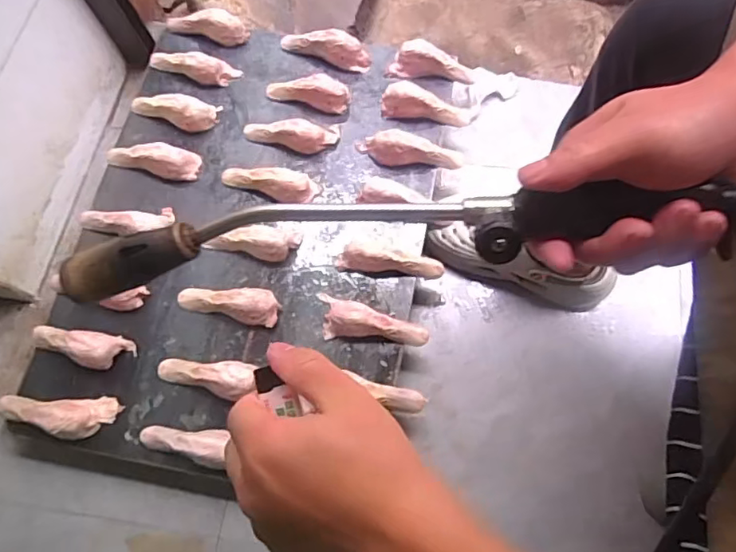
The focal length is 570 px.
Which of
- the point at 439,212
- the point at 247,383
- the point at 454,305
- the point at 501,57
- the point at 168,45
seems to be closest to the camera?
the point at 439,212

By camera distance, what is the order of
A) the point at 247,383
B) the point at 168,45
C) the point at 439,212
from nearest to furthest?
the point at 439,212
the point at 247,383
the point at 168,45

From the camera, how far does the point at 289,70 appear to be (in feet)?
2.992

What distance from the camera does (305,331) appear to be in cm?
76.8

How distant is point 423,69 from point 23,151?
0.612 metres

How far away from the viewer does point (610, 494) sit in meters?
0.740

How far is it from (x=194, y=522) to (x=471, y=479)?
0.368 meters

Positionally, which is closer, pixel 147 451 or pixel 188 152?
pixel 147 451

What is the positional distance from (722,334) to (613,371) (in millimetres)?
386

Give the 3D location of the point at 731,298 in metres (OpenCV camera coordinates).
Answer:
(0.273, 0.017, 0.414)

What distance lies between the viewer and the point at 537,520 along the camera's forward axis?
2.386 ft

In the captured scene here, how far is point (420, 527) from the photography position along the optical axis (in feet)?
0.824

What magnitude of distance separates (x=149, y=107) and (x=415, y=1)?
0.629 m

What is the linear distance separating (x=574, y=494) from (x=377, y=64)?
70.5 cm

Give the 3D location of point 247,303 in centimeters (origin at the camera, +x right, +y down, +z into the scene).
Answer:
(-15.6, 3.6, 74.2)

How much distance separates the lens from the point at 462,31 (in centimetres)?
115.8

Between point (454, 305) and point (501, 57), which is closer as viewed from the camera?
point (454, 305)

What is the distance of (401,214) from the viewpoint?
0.969ft

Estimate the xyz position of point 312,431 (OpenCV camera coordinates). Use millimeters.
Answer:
(-26, 74, 270)

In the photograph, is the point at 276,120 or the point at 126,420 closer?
the point at 126,420

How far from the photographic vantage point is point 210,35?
0.933 metres

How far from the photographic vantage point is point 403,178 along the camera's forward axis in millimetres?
845

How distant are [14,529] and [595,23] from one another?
1.303 meters
